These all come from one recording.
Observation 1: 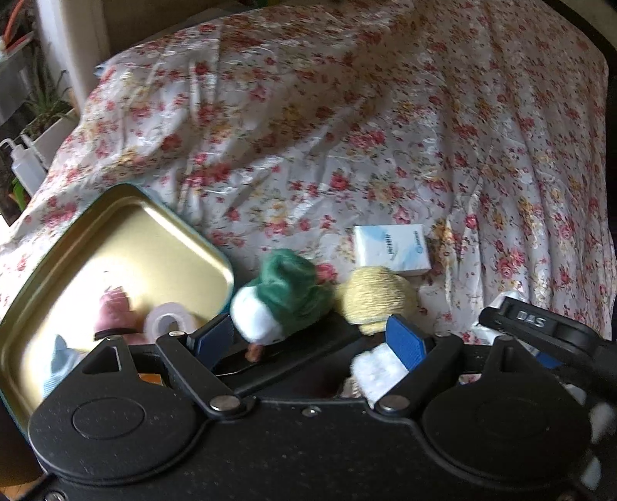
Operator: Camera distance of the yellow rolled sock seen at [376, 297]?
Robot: 20.2cm.
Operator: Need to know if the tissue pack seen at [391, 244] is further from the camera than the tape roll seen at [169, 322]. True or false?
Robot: True.
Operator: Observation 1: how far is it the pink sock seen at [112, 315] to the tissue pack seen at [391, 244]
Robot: 25.7cm.
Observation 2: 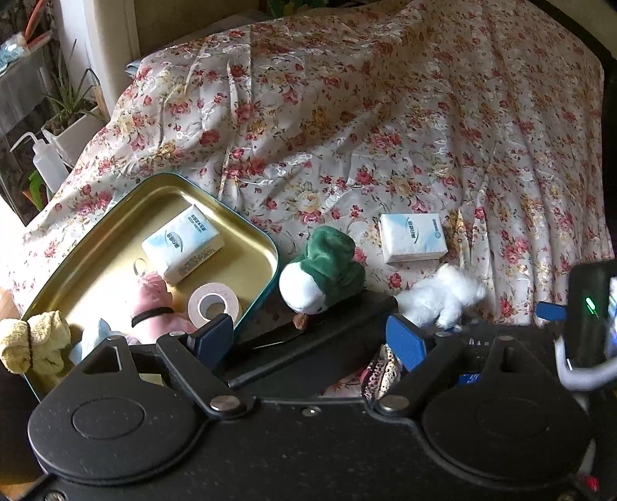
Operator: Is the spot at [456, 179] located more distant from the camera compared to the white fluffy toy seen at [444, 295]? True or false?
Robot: True.
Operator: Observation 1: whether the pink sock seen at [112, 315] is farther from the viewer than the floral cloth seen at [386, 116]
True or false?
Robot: False.
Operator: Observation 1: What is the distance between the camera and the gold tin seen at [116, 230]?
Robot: 26.2cm.
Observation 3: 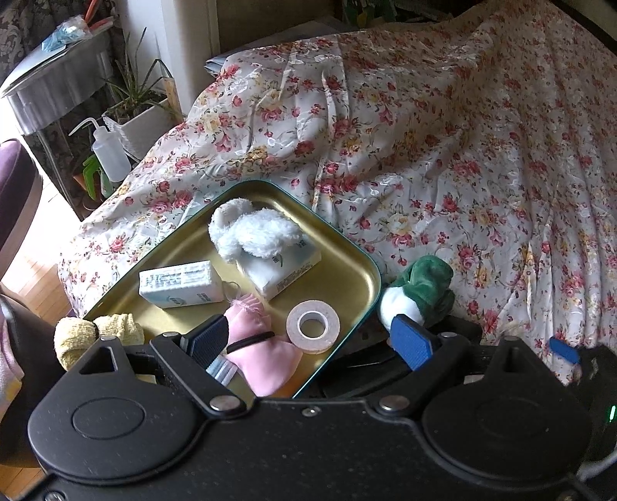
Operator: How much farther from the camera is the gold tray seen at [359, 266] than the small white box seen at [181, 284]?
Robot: 6.0cm.
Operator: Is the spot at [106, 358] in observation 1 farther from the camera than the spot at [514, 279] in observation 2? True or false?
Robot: False.
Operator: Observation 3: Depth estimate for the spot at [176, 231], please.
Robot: 27.9cm.
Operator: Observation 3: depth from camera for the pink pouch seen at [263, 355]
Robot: 22.0cm.
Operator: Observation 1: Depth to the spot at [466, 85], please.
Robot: 43.9cm.
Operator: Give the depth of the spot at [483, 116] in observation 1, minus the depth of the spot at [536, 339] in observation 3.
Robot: 14.8cm.
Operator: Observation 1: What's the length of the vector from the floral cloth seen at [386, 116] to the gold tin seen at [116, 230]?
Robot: 39.1cm.
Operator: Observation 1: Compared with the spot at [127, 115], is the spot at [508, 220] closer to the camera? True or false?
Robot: False.
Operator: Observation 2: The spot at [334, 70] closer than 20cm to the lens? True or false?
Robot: False.
